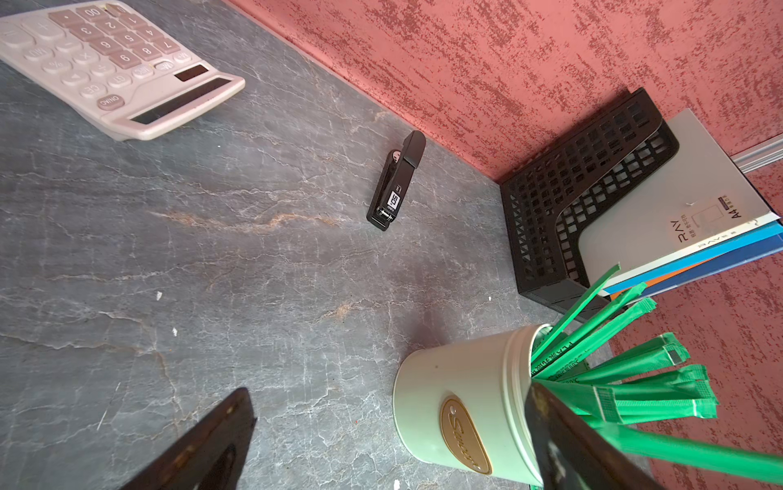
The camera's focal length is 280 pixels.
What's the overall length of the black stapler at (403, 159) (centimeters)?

approx. 14.8 cm

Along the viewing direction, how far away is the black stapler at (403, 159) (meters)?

approx. 0.379 m

